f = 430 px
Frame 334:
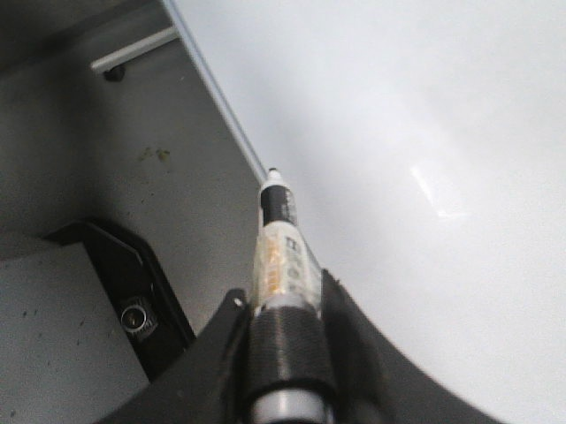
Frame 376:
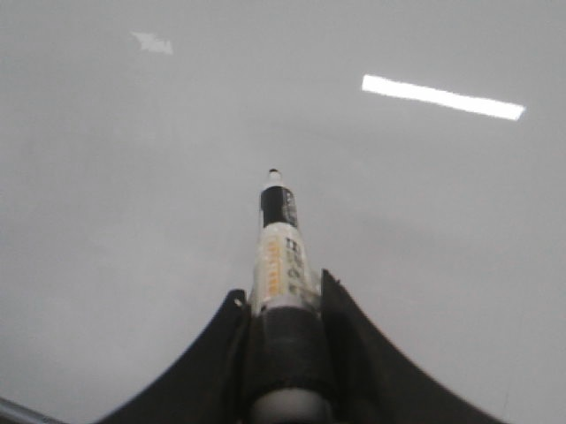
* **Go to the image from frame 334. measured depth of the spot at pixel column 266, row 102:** 41.6 centimeters
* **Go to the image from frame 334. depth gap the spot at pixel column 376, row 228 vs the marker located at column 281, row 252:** 24.5 centimeters
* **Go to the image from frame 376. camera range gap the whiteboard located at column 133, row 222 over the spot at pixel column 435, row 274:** 4.7 centimeters
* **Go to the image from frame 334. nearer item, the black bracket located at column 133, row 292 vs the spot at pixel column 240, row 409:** the spot at pixel column 240, row 409
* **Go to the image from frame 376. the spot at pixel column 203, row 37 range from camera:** 30.8 centimeters
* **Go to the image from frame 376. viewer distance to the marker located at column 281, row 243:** 12.3 centimeters
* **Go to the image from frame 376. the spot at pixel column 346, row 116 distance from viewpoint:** 29.5 centimeters
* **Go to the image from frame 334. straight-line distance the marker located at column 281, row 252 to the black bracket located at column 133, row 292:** 86.5 centimeters
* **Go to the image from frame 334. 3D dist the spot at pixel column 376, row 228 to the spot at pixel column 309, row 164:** 8.7 centimeters
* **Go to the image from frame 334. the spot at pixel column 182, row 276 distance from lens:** 104.9 centimeters
